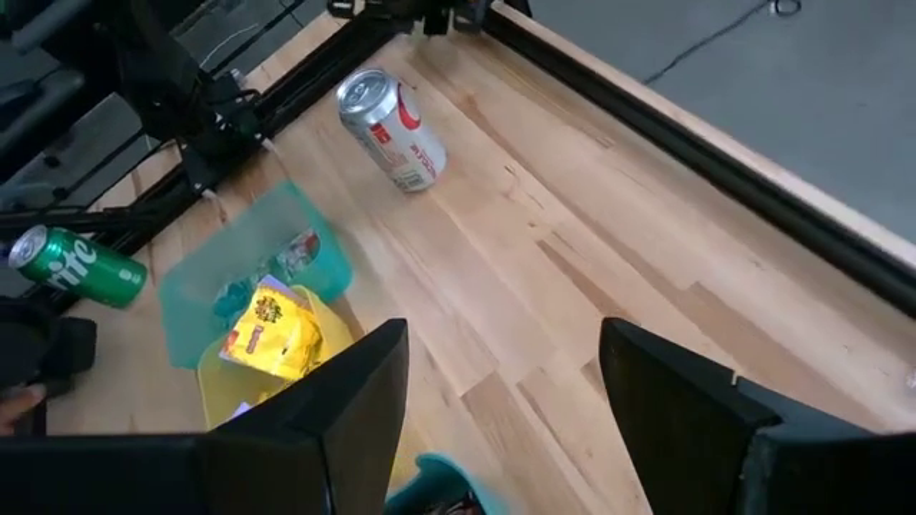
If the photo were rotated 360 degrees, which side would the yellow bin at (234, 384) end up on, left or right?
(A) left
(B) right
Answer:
(A) left
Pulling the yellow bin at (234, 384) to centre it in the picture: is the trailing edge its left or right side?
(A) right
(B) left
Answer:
(B) left
